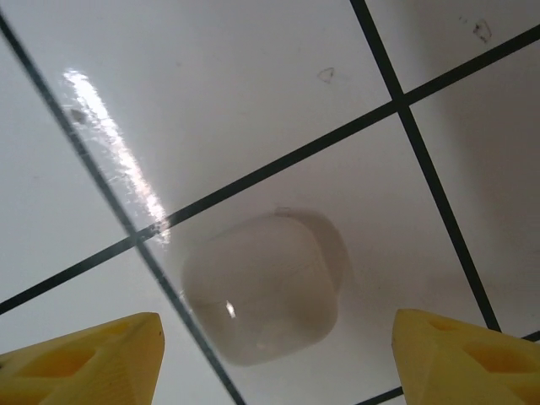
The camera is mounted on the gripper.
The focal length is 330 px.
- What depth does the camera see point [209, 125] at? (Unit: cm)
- Its depth is about 10.8 centimeters.
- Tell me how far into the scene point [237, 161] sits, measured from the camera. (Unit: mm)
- Close to 111 millimeters.
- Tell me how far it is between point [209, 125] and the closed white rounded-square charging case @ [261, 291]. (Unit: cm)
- Around 5.6 centimeters.
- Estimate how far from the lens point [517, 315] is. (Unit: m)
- Close to 0.120 meters.
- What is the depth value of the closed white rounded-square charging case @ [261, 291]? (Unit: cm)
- 10.2 centimeters.
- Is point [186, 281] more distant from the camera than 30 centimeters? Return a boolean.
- false
